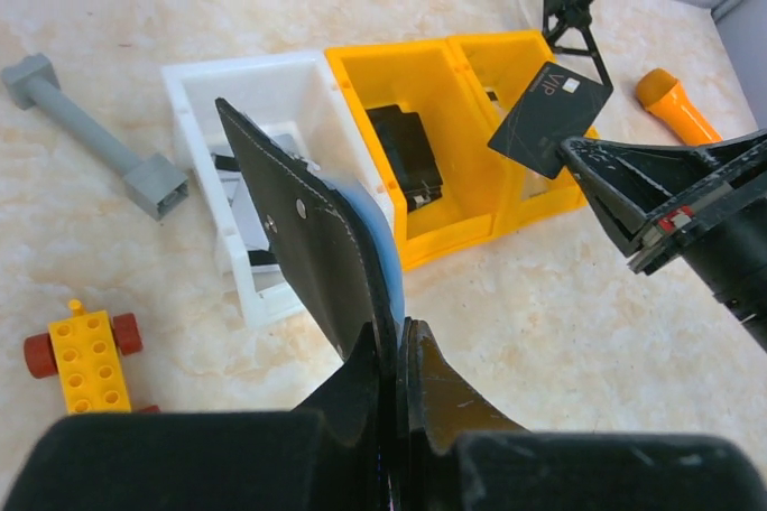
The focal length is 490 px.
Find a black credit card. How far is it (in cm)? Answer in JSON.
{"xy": [554, 112], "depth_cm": 33.8}
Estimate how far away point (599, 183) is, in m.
0.306
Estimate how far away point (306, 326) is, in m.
0.380
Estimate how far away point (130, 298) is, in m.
0.339
